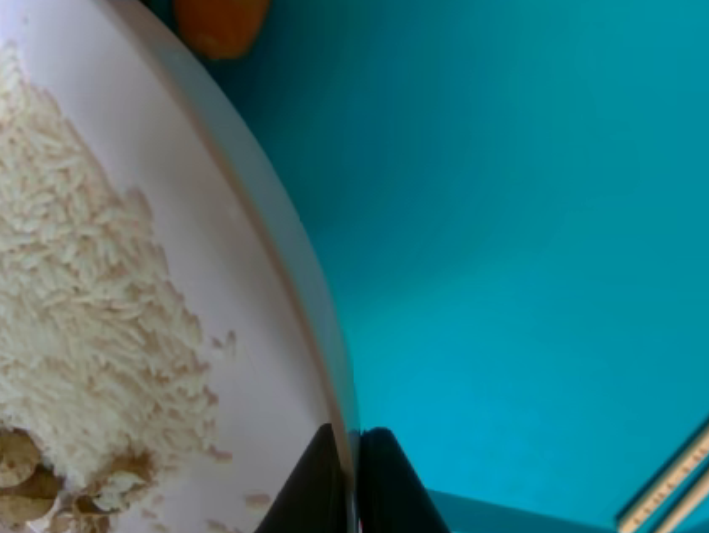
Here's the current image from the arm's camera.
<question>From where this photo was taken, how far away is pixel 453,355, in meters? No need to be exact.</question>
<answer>0.24</answer>
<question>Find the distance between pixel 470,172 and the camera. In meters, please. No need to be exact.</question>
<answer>0.20</answer>
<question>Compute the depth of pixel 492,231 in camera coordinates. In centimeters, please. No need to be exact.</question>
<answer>21</answer>
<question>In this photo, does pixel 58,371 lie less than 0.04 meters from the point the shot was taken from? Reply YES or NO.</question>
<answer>NO</answer>
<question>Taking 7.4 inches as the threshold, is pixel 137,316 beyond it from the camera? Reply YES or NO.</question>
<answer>NO</answer>
